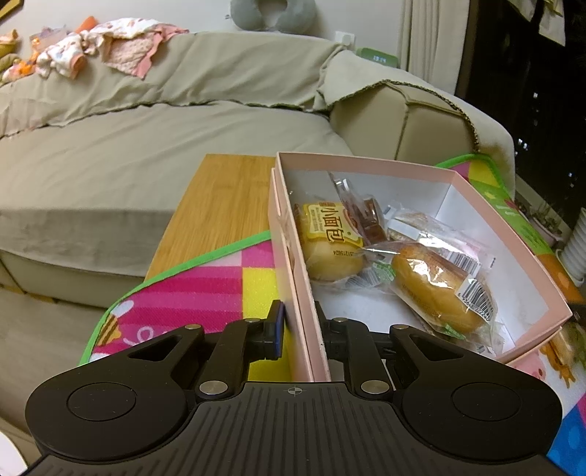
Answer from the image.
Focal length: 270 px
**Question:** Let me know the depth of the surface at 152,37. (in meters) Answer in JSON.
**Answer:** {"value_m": 0.647}

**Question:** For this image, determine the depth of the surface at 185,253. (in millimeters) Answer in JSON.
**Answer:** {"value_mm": 222}

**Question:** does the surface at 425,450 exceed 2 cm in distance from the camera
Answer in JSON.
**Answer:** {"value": true}

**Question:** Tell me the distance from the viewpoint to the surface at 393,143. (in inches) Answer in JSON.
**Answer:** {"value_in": 15.9}

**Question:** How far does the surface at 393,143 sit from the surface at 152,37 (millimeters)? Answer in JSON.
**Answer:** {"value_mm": 873}

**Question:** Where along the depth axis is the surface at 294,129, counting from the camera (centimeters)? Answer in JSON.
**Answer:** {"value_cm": 67.3}

